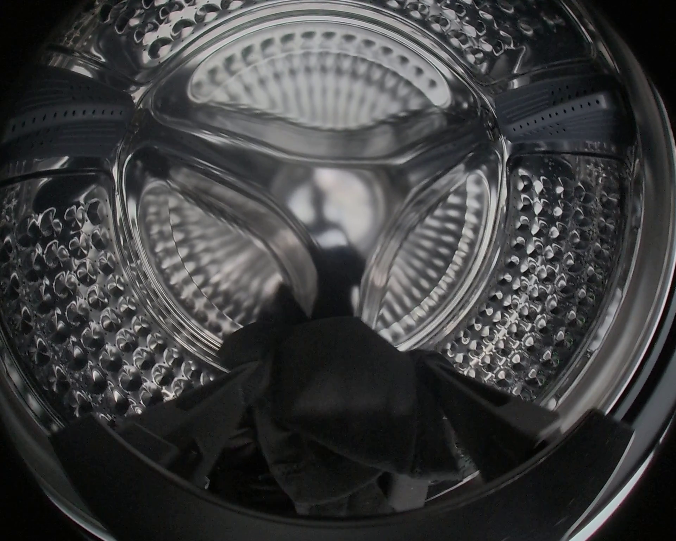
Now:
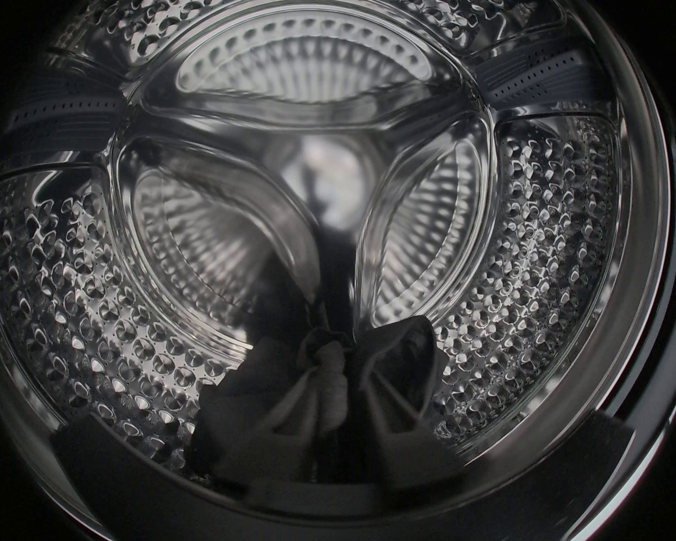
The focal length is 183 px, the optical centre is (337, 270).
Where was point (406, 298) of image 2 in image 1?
[405, 322]
